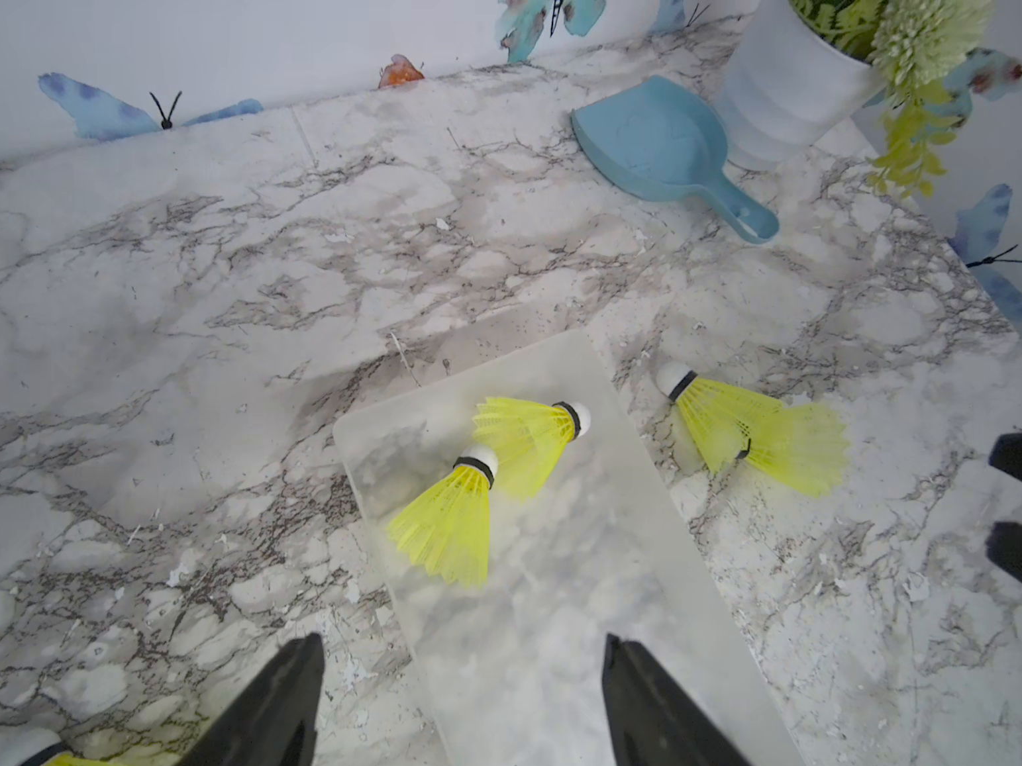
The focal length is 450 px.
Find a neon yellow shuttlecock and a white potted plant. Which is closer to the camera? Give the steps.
Neon yellow shuttlecock: at (526, 428), depth: about 27.5 cm
White potted plant: at (818, 56), depth: about 34.2 cm
Compare the depths: 27.5 < 34.2
Closer to the camera: neon yellow shuttlecock
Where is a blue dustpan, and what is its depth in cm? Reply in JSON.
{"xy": [650, 134], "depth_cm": 43.1}
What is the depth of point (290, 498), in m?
0.282
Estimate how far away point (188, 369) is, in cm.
29.5
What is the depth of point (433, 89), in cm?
40.7
